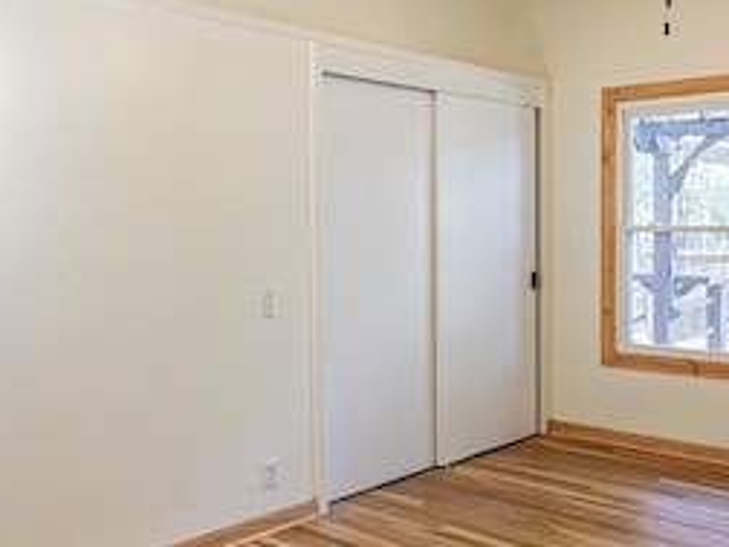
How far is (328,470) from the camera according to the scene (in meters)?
4.38

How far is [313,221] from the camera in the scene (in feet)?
13.9

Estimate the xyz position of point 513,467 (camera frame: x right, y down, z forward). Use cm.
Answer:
(83, 107, 494)

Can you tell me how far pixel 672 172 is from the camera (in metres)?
5.02

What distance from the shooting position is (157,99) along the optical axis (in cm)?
366

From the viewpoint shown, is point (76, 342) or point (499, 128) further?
point (499, 128)

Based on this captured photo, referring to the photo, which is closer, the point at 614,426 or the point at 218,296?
the point at 218,296

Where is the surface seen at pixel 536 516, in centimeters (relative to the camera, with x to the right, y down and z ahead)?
(81, 112, 414)

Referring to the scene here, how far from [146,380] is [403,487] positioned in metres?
1.60

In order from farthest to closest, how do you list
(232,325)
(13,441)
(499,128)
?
1. (499,128)
2. (232,325)
3. (13,441)

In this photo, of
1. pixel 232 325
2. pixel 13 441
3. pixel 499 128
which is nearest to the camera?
pixel 13 441

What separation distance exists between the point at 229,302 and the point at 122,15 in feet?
4.07

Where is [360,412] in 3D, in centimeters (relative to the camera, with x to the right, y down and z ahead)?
(-1, 69, 457)

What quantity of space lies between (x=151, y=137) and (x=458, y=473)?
8.00 ft

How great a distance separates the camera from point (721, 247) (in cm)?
483

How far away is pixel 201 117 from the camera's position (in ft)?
12.5

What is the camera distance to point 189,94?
12.3 feet

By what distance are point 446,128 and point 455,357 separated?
1.28m

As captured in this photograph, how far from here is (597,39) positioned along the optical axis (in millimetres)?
5208

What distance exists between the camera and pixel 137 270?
363cm

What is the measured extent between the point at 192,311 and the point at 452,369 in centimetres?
175

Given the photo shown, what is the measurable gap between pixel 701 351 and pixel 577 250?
0.97 m

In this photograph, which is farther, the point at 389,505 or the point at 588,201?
the point at 588,201
